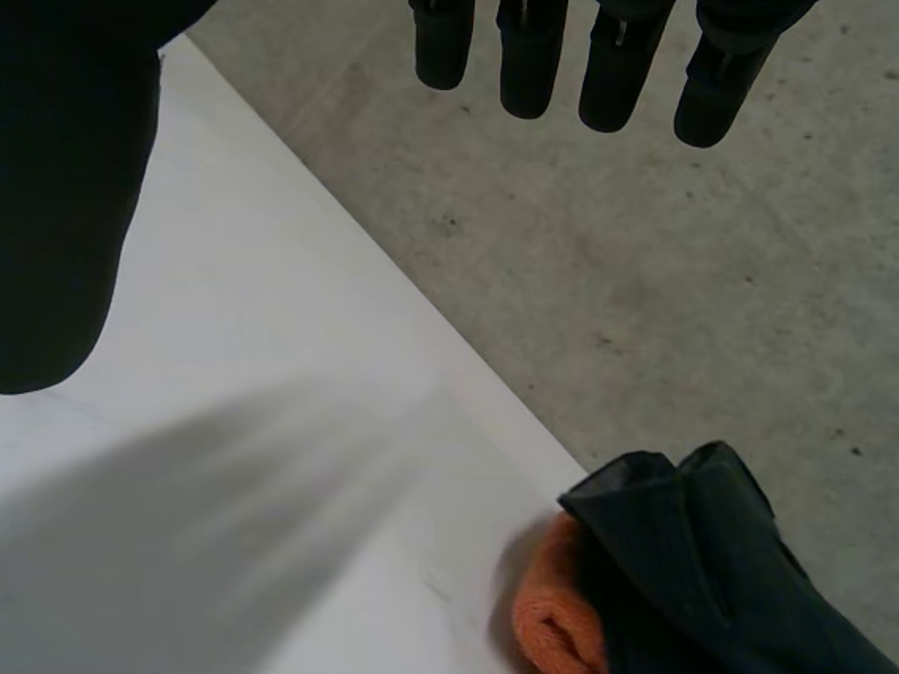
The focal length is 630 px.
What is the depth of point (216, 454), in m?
0.257
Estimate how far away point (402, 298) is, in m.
0.611
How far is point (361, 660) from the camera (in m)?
0.235
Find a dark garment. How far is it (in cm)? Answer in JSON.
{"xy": [719, 595], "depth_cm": 23.3}
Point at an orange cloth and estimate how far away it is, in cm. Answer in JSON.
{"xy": [561, 633], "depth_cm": 28.1}
